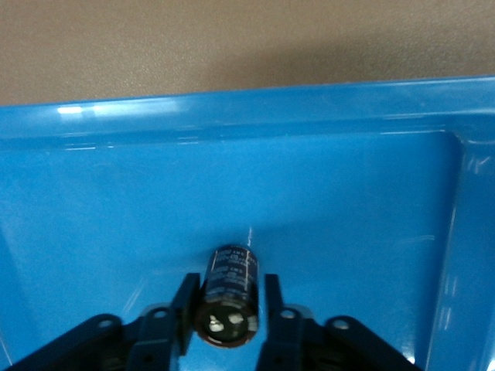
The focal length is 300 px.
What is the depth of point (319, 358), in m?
0.11
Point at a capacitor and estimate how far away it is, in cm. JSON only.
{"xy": [226, 318], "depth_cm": 13.1}
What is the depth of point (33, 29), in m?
0.14
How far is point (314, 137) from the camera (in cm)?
15.0
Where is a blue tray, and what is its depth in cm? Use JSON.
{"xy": [356, 188], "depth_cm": 15.8}
